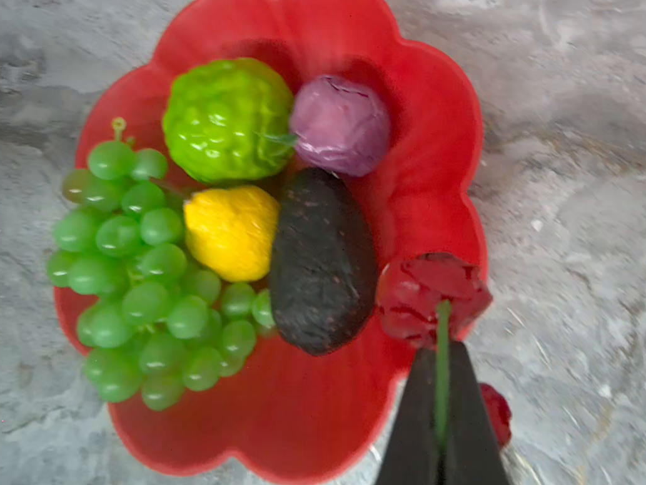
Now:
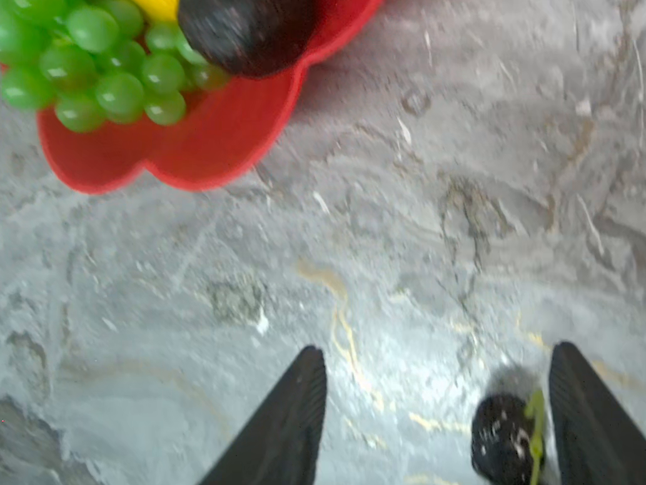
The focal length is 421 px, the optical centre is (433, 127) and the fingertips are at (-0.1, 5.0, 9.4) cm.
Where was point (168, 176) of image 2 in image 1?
[258, 466]
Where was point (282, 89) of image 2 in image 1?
[367, 383]
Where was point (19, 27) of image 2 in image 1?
[126, 329]
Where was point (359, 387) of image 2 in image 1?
out of view
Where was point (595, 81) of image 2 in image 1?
[612, 369]
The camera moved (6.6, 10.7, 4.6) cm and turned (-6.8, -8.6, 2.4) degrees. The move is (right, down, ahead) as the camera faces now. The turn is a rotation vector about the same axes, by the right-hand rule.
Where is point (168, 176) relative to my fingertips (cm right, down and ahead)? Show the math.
Same point in image 1: (258, 466)
Lens distortion: small, but non-square pixels can throw off triangulation
Depth ≈ 17.3 cm
Right of the camera = (x - centre x) · depth / focal length = (168 - 433) · 17.3 / 421 = -10.9 cm
Down from the camera = (y - centre y) · depth / focal length = (176 - 127) · 17.3 / 421 = 2.0 cm
Offset = (right, down, depth) - fingertips = (-10.9, 2.0, 17.3) - (-0.1, 5.0, 9.4) = (-10.8, -3.0, 7.9) cm
Would the fingertips close on that exact spot? no
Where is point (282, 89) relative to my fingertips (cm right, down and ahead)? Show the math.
Same point in image 1: (367, 383)
Lens distortion: small, but non-square pixels can throw off triangulation
Depth ≈ 17.4 cm
Right of the camera = (x - centre x) · depth / focal length = (282 - 433) · 17.4 / 421 = -6.2 cm
Down from the camera = (y - centre y) · depth / focal length = (89 - 127) · 17.4 / 421 = -1.6 cm
Offset = (right, down, depth) - fingertips = (-6.2, -1.6, 17.4) - (-0.1, 5.0, 9.4) = (-6.1, -6.6, 8.0) cm
Would the fingertips close on that exact spot? no
